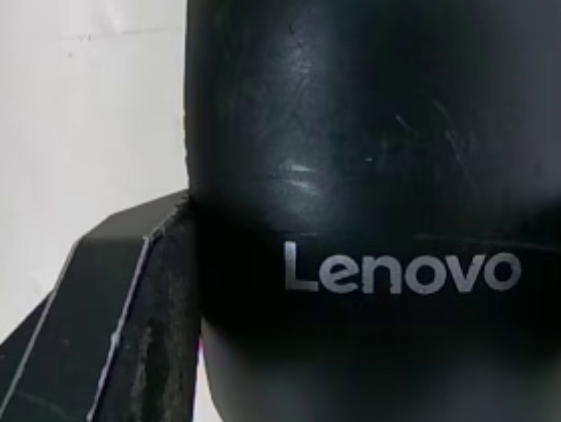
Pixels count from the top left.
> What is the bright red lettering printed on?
The lettering is silvery grey, not red.
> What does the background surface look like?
It is a plain, pale, whitish surface with a few faint marks.
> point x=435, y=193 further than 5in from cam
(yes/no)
no
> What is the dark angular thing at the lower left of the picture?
It appears to be a black gripper finger with worn edges.
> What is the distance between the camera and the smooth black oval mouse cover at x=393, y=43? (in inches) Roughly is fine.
approximately 3in
